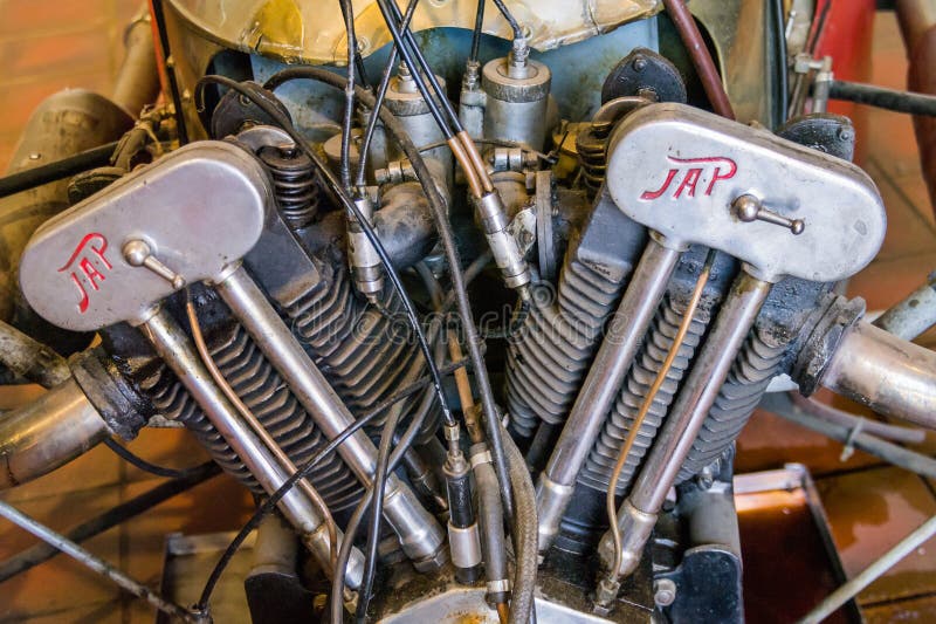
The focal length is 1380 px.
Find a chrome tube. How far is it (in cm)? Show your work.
Location: (601, 385)
Endpoints: (541, 552), (662, 245)
Apparent span = √((662 - 541)² + (552 - 245)²) = 330 px
True span ≈ 20.5 cm
Distance = focal length × true span / apparent span = 1380 × 20.5 / 330 = 85.7 cm
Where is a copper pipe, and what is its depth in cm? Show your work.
Location: (647, 409)
Endpoints: (610, 575), (710, 252)
Apparent span = √((710 - 610)² + (575 - 252)²) = 338 px
True span ≈ 20.7 cm
Distance = focal length × true span / apparent span = 1380 × 20.7 / 338 = 84.5 cm
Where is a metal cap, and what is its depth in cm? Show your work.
Location: (153, 213)
Endpoints: (27, 300), (266, 173)
Apparent span = √((266 - 27)² + (300 - 173)²) = 271 px
True span ≈ 15.6 cm
Distance = focal length × true span / apparent span = 1380 × 15.6 / 271 = 79.4 cm
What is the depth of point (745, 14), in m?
1.01
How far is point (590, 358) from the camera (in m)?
0.88
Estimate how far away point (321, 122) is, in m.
0.98
